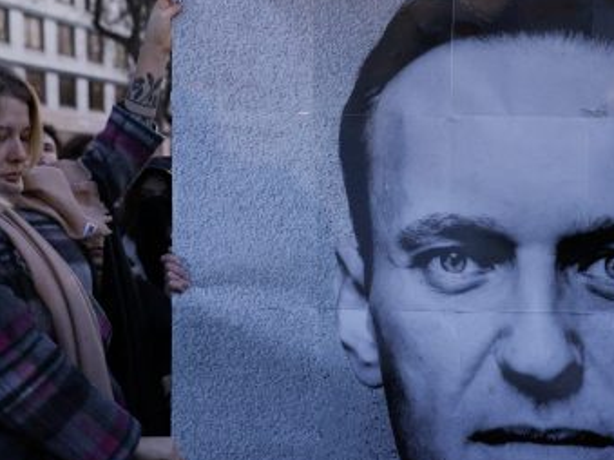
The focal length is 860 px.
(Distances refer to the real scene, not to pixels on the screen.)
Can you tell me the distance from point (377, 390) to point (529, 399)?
16.9 inches

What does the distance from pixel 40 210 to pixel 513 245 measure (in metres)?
1.28

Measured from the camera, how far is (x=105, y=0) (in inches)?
639

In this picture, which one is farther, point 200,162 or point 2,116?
point 200,162

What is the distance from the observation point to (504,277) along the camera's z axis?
95.8 inches

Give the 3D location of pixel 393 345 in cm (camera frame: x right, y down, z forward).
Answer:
(25, 33, 244)

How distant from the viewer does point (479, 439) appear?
2.46 m

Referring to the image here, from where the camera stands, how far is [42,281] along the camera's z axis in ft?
6.00

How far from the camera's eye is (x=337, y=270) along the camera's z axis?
2433mm

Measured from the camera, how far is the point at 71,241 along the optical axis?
2.07 meters

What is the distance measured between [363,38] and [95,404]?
48.9 inches

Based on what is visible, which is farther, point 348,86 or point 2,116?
point 348,86

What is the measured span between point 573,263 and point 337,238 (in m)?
0.67

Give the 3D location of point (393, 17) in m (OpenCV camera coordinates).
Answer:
(0.24, -0.59, 2.41)

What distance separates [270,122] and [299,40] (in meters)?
0.24

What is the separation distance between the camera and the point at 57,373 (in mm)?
1762

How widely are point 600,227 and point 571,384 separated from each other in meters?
0.45

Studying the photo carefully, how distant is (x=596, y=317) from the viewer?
2.45 meters

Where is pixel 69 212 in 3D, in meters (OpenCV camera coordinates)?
(-0.58, -0.04, 2.07)

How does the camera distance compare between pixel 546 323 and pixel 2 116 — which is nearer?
pixel 2 116

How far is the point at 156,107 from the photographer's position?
257 cm
